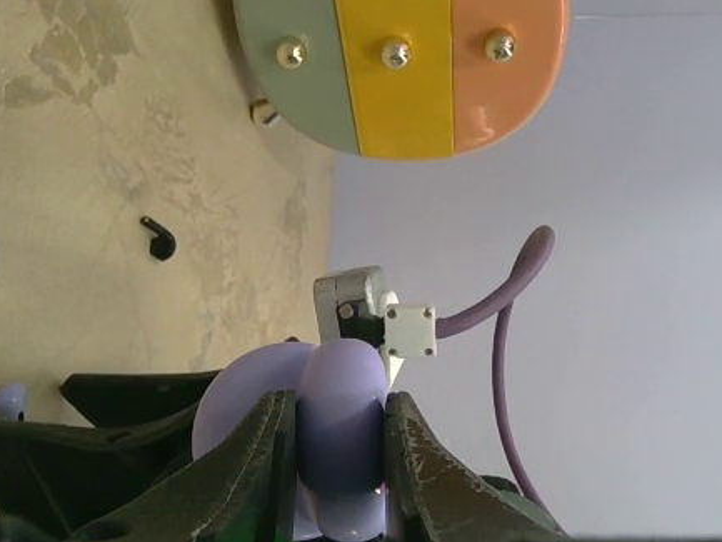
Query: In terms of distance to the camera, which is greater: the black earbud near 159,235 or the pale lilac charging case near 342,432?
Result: black earbud
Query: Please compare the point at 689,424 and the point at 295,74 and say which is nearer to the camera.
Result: point at 295,74
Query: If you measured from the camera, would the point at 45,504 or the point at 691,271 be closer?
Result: point at 45,504
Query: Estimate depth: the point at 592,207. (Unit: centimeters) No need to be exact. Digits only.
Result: 82
